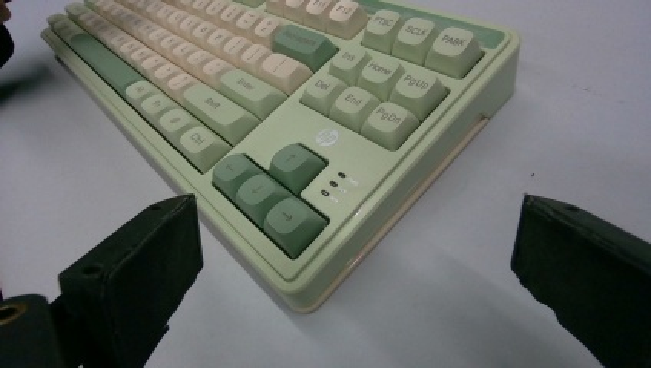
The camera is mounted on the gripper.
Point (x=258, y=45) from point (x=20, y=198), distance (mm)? roughly 175 mm
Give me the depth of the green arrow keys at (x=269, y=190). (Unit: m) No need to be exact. roughly 0.13 m
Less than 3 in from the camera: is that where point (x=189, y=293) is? nope
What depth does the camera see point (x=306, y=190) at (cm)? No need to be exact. roughly 13 cm
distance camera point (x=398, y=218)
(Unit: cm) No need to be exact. roughly 14 cm
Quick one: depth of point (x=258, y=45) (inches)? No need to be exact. roughly 7 in
